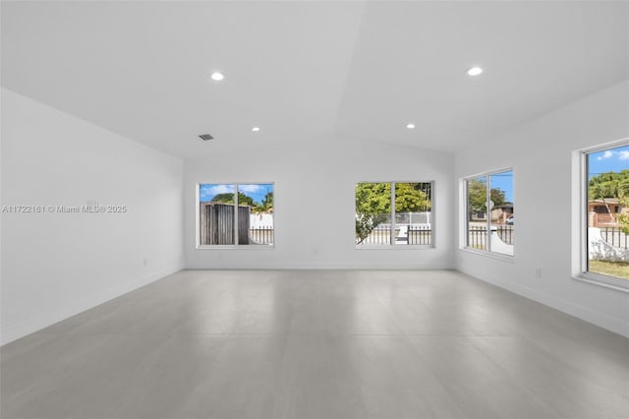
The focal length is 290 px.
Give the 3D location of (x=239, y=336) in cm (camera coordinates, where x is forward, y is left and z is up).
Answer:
(303, 78, -131)

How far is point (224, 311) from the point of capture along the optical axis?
12.6 ft

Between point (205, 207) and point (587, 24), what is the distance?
679 cm

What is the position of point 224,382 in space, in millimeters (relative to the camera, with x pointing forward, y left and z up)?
(2221, 680, -1305)

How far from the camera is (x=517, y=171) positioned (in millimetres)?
4613

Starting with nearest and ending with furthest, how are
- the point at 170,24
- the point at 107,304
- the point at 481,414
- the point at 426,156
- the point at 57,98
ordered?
the point at 481,414 → the point at 170,24 → the point at 57,98 → the point at 107,304 → the point at 426,156

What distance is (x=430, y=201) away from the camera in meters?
6.77

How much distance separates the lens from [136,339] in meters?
2.99

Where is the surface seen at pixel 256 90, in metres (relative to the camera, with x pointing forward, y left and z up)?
(3.96, 0.79, 1.60)

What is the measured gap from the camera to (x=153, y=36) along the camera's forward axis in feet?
8.50

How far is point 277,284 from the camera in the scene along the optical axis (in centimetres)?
527

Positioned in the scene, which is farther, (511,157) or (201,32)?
(511,157)

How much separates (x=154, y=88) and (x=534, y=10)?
3.81 metres

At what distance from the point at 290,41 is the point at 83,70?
2.07m

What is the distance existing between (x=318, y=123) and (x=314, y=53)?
8.42ft

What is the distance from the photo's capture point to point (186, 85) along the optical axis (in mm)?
3527

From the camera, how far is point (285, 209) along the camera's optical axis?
6742 mm

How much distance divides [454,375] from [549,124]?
11.8ft

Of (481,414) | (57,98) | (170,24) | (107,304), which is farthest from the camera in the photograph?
(107,304)

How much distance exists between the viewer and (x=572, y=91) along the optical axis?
3.36 meters

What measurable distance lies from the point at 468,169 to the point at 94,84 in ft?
20.5

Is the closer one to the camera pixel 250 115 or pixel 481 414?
pixel 481 414
